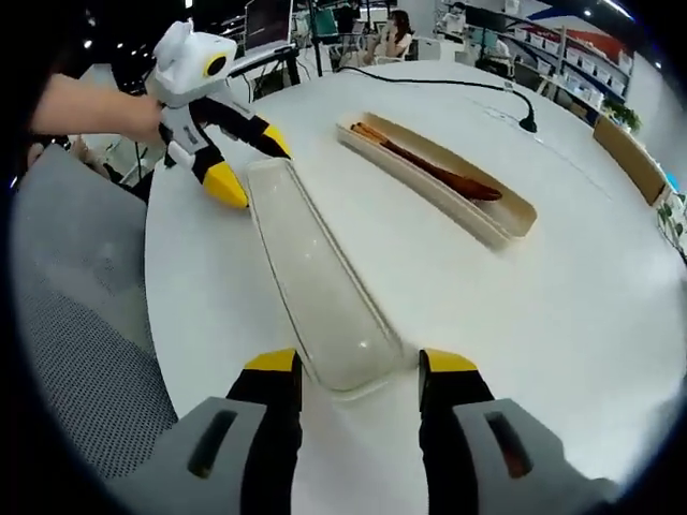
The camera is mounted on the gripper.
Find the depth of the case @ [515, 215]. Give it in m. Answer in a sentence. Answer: The case @ [515, 215] appears at a camera distance of 0.15 metres.
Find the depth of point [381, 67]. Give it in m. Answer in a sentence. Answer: Point [381, 67] appears at a camera distance of 0.55 metres.
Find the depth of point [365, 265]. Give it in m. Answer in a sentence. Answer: Point [365, 265] appears at a camera distance of 0.16 metres.
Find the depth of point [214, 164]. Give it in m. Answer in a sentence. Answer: Point [214, 164] appears at a camera distance of 0.16 metres.
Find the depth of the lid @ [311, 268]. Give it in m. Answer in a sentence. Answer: The lid @ [311, 268] appears at a camera distance of 0.16 metres.
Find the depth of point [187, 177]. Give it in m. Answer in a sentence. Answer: Point [187, 177] appears at a camera distance of 0.28 metres.
